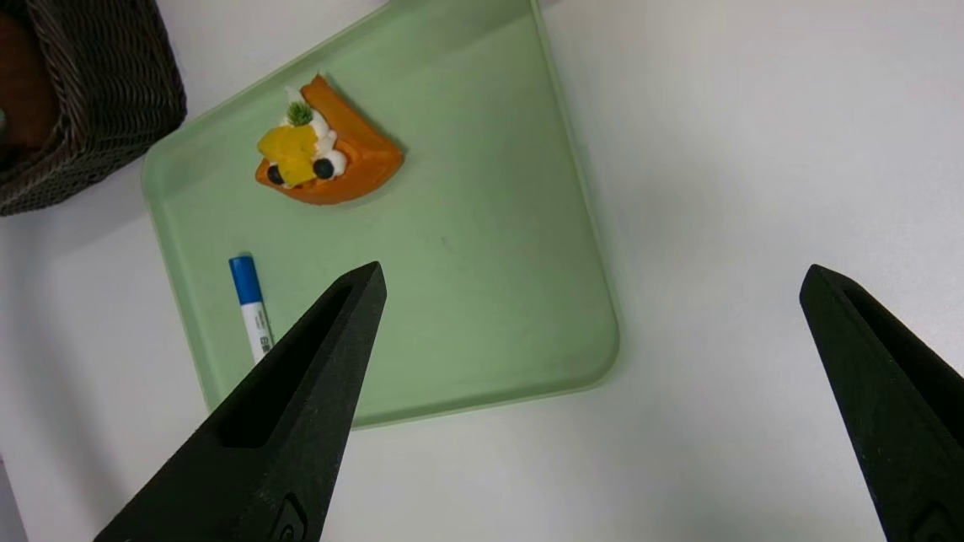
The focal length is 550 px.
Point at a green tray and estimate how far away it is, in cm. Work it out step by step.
Position in the image: (473, 226)
Endpoints: (326, 42), (423, 416)
Size in pixels = sqrt((423 - 326)^2 + (416 - 42)^2) = 386 px
Physical size: about 27.5 cm
Distance = focal length * physical size / size in pixels = 550 * 27.5 / 386 = 39.2 cm
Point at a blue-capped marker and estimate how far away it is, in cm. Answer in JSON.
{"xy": [241, 264], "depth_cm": 43.0}
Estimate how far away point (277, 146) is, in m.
0.342
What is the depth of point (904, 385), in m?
0.082
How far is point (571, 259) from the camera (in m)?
0.335
